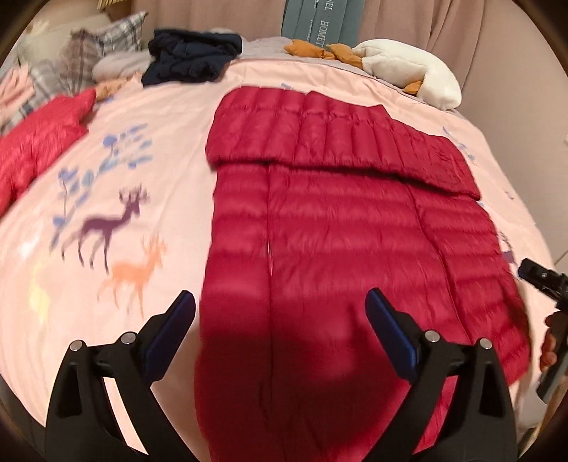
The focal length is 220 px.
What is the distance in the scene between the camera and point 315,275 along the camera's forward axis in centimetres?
15.8

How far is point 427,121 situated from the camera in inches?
22.70

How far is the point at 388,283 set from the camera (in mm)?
154

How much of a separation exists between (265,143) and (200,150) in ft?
0.392

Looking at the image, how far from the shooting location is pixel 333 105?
0.872 feet

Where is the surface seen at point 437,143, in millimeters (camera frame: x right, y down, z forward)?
(264, -148, 280)

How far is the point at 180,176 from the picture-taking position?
250 mm

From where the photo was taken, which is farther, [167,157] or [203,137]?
[203,137]

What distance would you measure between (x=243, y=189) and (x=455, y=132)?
86.8 centimetres

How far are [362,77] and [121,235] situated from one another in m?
0.748

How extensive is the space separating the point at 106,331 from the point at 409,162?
36.6 centimetres

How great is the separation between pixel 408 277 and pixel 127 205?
298mm

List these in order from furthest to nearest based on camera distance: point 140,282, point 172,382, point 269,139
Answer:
point 269,139 > point 140,282 > point 172,382

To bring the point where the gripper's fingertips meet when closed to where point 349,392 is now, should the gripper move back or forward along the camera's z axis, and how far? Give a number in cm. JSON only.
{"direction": "back", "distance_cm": 2.5}

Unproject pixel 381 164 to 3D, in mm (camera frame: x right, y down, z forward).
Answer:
(112, -75, 221)

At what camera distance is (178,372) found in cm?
12.2

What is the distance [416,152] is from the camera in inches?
9.68

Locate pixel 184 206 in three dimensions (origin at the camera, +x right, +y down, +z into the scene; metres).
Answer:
(-0.103, -0.027, 0.217)

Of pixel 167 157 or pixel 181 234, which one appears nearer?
pixel 181 234

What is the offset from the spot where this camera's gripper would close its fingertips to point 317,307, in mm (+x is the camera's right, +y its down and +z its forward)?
(25, 17, 11)

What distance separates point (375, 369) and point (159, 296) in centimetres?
17.1

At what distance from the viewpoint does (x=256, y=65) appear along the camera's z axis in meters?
0.530

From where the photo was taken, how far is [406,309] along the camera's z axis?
0.139 m

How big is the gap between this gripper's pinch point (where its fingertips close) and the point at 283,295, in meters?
0.020

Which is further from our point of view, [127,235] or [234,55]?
[234,55]

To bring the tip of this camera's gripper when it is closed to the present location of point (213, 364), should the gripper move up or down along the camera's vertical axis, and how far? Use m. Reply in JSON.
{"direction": "down", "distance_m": 0.047}

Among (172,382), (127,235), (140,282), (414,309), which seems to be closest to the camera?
(172,382)
